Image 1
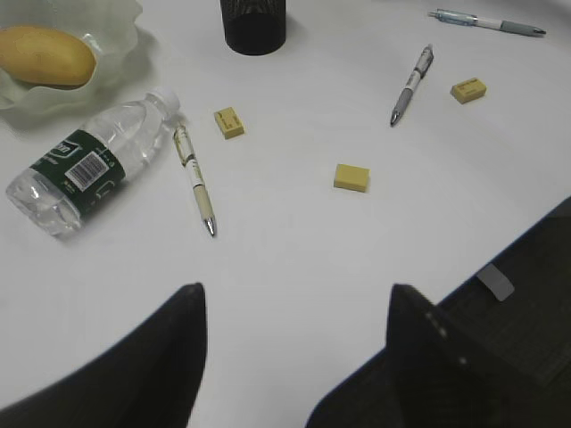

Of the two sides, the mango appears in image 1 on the left.
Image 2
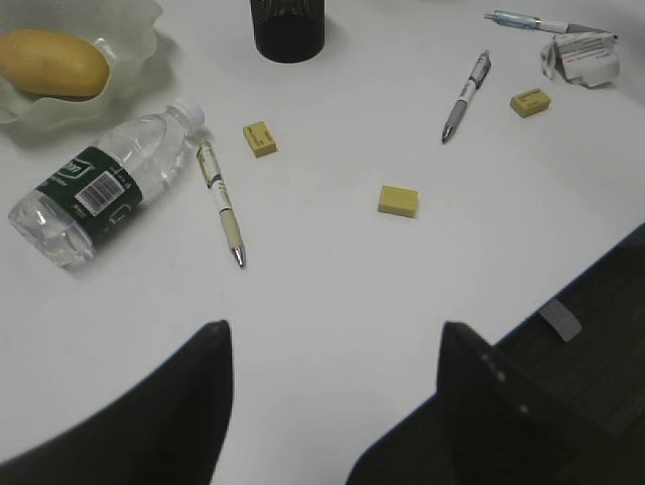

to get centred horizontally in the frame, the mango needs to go right.
